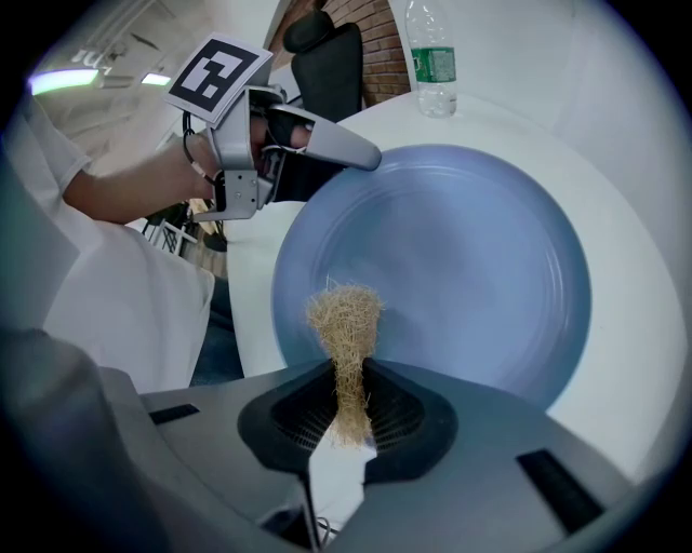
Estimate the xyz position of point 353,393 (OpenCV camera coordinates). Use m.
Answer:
(0.002, 0.073, 0.089)

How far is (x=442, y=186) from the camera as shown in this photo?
133mm

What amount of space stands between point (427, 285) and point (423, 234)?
0.046 metres

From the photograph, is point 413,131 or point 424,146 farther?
point 413,131

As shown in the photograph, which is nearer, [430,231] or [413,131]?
[430,231]

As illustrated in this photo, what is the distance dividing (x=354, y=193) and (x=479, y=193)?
12.1 centimetres

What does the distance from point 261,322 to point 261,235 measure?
0.133 metres

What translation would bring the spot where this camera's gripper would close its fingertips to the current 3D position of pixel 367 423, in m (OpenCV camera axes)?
(0.019, 0.047, -0.018)

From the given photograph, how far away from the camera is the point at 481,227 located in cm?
11.3

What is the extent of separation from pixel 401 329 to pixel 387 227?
0.093m

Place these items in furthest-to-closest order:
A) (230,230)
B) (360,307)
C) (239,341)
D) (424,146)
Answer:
(230,230) > (239,341) > (424,146) > (360,307)

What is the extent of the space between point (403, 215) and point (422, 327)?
102 millimetres

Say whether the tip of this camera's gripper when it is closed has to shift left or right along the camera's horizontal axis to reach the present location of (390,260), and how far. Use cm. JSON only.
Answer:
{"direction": "right", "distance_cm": 4.3}

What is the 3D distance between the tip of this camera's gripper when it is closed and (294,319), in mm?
61

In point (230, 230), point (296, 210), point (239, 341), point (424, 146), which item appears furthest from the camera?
point (230, 230)

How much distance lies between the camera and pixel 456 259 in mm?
117

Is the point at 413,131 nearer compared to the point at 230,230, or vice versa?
the point at 413,131

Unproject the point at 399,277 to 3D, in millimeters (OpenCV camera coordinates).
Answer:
(42, 0, 133)

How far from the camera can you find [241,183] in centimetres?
10.7

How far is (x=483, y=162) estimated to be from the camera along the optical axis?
103 mm

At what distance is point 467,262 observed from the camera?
11.2 centimetres

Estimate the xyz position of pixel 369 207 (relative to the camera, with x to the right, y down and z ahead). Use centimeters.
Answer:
(2.0, -7.1, 16.0)

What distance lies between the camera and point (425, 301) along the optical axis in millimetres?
118

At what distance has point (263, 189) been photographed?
4.70 inches

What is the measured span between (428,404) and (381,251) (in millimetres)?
121

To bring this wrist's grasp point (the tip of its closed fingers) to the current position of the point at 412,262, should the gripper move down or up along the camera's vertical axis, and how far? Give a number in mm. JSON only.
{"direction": "up", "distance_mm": 65}

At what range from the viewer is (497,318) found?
89mm
